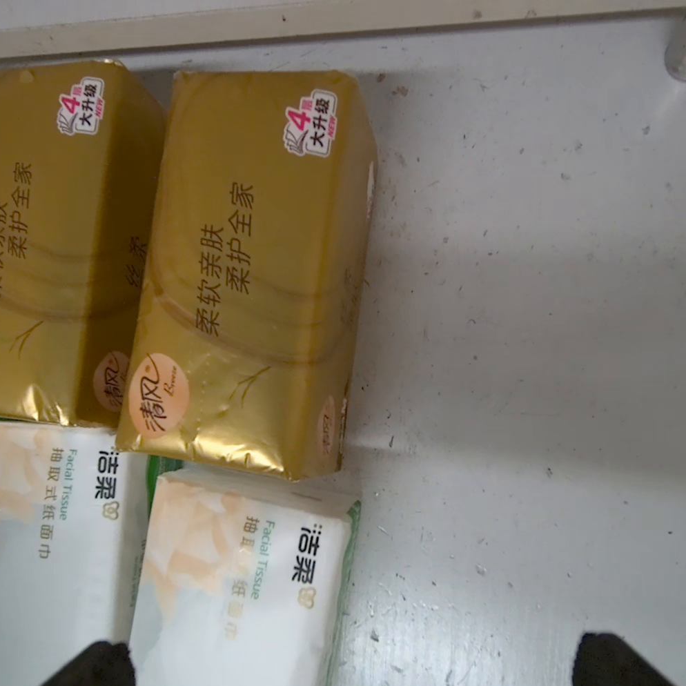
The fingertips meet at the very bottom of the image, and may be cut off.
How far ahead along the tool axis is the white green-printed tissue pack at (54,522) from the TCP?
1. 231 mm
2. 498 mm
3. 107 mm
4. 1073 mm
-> 3. 107 mm
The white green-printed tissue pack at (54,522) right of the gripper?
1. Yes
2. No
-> 2. No
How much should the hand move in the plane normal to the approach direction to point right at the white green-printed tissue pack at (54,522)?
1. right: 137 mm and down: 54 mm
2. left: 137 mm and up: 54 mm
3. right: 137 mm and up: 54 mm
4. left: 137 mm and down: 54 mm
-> 4. left: 137 mm and down: 54 mm
